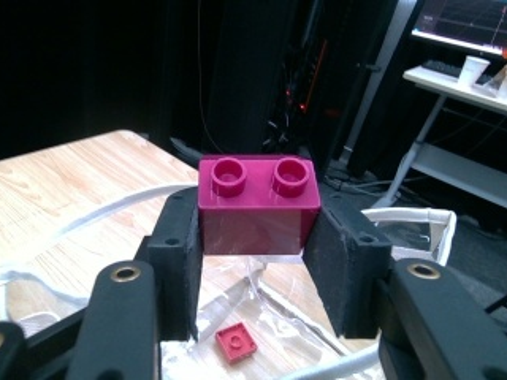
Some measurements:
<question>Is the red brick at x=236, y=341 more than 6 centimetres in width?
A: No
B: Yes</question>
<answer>A</answer>
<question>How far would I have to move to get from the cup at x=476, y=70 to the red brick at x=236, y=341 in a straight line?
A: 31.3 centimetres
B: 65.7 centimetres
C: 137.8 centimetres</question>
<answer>C</answer>
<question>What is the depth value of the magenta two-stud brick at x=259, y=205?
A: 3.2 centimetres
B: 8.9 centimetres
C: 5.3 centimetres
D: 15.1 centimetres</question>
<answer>B</answer>
